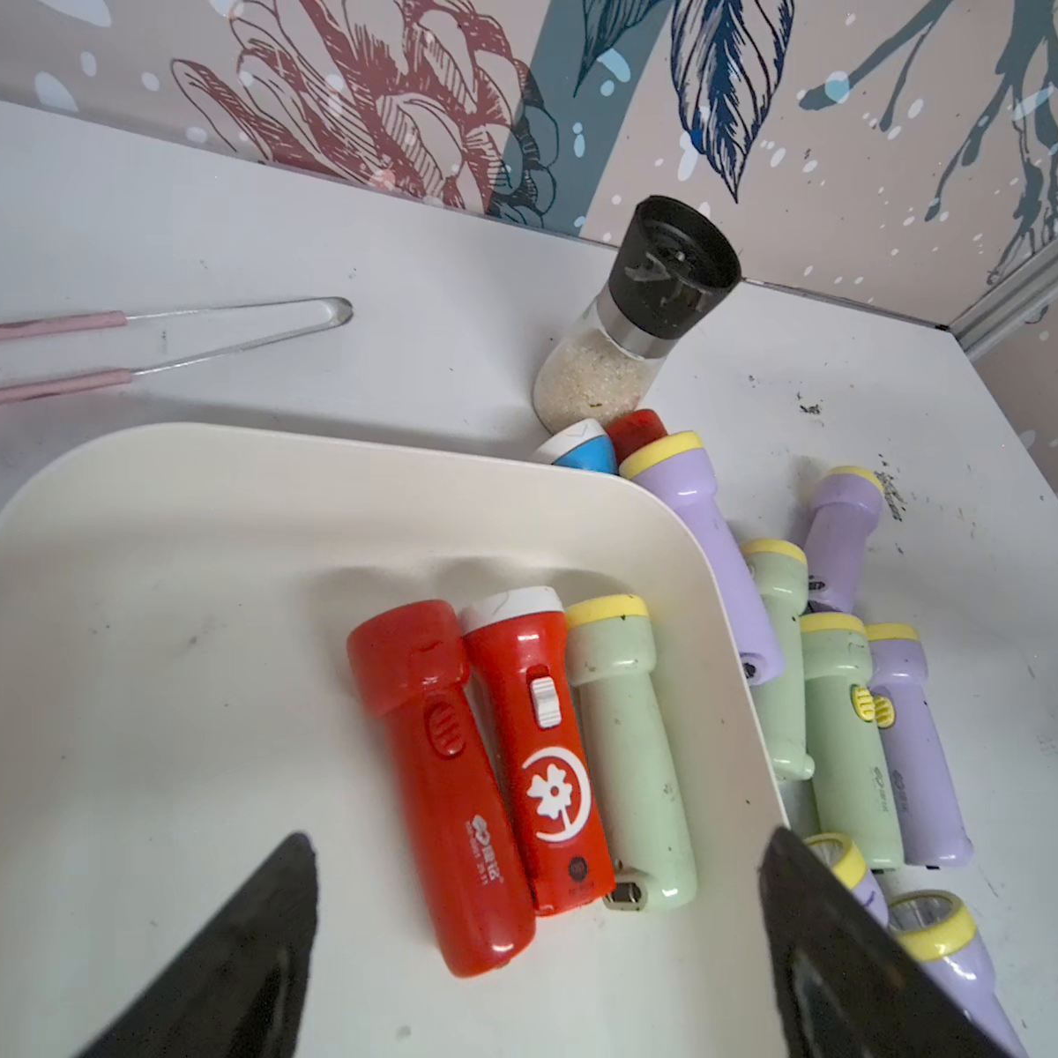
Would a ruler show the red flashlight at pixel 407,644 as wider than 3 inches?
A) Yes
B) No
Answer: B
